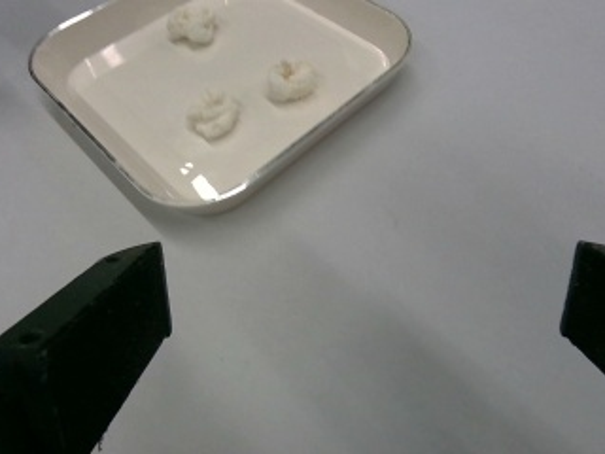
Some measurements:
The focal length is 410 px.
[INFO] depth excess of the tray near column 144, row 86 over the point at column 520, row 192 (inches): 2
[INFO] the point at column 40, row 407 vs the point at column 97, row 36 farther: point at column 97, row 36
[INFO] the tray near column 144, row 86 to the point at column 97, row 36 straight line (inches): 2
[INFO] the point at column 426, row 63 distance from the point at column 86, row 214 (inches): 7
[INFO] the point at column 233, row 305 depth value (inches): 6
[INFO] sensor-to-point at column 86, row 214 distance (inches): 7
